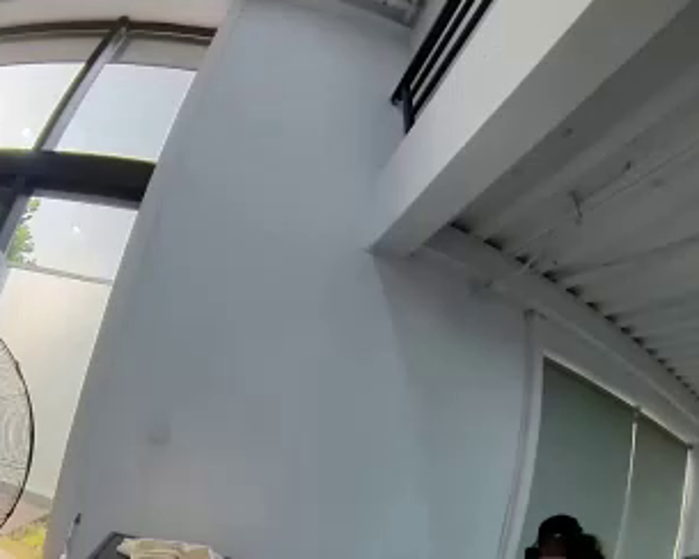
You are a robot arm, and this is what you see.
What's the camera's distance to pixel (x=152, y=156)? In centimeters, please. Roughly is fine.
~190 cm
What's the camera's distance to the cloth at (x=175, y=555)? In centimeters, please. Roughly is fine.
~63 cm
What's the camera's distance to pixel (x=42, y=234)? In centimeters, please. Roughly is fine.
~149 cm
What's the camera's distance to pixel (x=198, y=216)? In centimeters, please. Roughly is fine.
~158 cm
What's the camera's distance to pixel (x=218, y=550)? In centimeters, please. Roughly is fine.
~104 cm
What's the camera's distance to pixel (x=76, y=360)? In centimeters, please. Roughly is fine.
~131 cm
